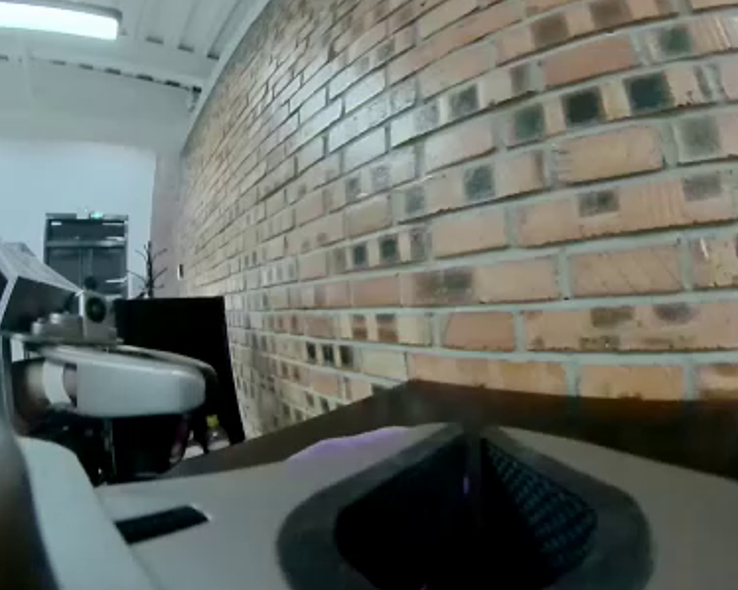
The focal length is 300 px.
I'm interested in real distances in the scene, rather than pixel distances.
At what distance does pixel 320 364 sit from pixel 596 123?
2.114 ft

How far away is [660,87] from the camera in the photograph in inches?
6.21

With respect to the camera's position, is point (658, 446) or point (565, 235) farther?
point (565, 235)

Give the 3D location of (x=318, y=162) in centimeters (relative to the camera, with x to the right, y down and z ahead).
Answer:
(-11.7, -27.5, 62.1)

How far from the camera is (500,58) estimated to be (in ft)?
0.96

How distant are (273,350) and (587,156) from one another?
851 millimetres

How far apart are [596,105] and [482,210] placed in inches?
7.14

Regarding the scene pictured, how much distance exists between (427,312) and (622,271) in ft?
0.86

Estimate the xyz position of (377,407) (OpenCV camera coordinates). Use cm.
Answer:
(0.6, 12.6, 33.2)

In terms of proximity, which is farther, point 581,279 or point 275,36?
point 275,36

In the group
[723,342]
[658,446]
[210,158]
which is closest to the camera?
[658,446]

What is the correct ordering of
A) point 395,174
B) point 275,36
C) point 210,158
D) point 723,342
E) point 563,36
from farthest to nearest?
point 210,158 → point 275,36 → point 395,174 → point 563,36 → point 723,342

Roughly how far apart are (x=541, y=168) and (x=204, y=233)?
5.279ft

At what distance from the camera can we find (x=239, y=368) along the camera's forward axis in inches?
45.47

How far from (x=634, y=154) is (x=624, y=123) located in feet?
0.12

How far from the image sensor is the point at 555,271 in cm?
27.0

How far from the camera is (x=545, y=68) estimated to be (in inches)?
9.84

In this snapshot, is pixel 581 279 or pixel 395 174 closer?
pixel 581 279

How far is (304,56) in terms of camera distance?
2.295 ft

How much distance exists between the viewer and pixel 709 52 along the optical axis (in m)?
0.11

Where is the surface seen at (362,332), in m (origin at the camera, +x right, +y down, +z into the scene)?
(-0.013, 0.066, 0.536)

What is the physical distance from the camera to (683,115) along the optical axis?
0.478 feet

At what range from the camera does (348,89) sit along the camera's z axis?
0.54 meters
